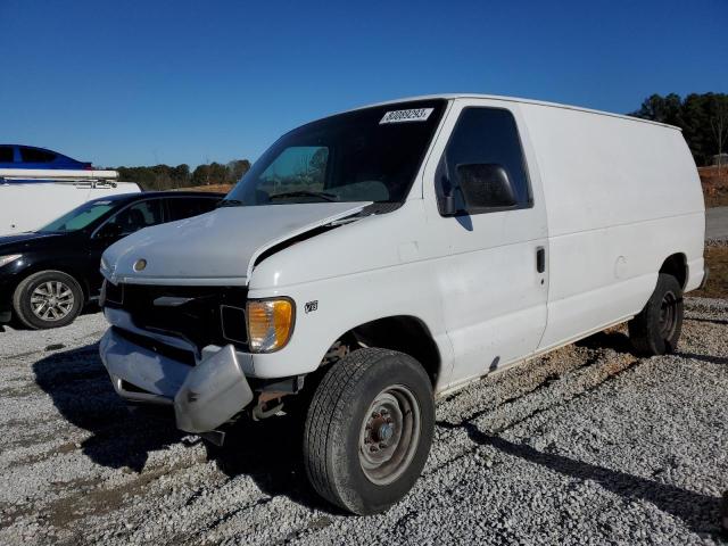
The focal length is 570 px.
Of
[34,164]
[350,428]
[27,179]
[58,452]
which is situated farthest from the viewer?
[34,164]

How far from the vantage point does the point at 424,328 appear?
306cm

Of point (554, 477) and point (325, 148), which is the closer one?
point (554, 477)

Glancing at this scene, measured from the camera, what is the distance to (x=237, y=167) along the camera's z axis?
12.7 metres

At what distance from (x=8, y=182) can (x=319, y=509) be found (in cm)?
1075

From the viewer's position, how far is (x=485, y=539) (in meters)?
2.60

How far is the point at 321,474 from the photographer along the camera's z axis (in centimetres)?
264

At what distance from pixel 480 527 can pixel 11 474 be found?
2.76 meters

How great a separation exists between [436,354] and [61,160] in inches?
557

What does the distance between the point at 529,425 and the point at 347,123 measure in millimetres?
2357

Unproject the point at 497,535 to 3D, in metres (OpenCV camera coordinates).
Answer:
(0.61, 1.20, 2.63)

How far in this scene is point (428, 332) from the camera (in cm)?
307

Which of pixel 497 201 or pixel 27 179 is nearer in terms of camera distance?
pixel 497 201

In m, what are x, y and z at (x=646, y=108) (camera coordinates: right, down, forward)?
(35.11, -20.41, 71.38)

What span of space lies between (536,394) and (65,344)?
206 inches

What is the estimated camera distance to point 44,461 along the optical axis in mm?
3619

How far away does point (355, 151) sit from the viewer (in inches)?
141

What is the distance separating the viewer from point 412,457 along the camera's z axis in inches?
119

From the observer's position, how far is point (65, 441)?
390cm

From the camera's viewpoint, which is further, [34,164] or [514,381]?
[34,164]

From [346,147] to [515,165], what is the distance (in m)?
1.11

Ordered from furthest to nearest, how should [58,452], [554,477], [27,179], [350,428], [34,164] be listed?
[34,164], [27,179], [58,452], [554,477], [350,428]

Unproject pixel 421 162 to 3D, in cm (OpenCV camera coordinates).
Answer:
(32, -61, 316)
